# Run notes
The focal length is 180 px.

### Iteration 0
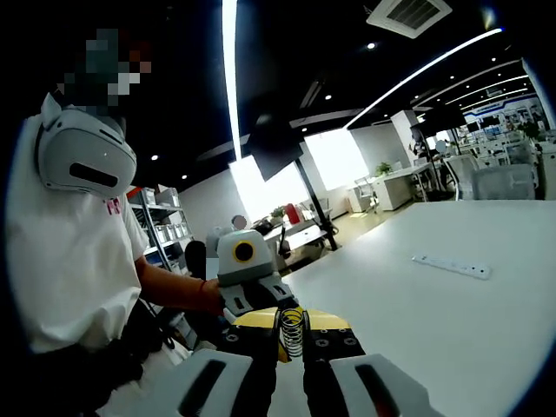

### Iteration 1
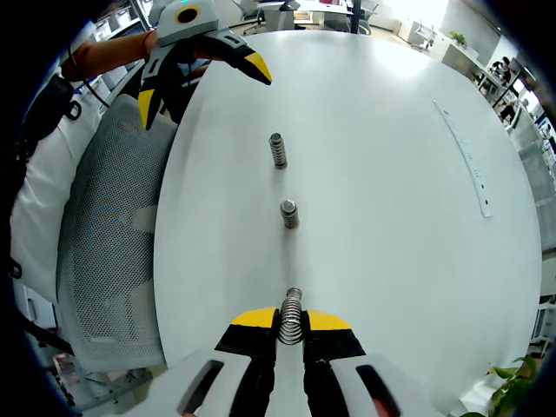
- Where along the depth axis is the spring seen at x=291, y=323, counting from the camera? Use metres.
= 0.094
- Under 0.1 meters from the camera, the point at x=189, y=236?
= no
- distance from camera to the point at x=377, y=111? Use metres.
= 0.253
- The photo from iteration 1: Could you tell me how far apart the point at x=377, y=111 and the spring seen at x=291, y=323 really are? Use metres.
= 0.338
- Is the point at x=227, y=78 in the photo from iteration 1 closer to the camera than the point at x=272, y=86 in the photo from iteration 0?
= yes
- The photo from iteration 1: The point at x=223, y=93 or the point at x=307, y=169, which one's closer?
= point at x=307, y=169
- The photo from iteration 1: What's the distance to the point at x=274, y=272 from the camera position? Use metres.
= 0.204
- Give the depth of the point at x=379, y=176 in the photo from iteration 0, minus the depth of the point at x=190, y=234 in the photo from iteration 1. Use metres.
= 3.957
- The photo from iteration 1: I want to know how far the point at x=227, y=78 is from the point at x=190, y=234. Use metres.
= 0.352
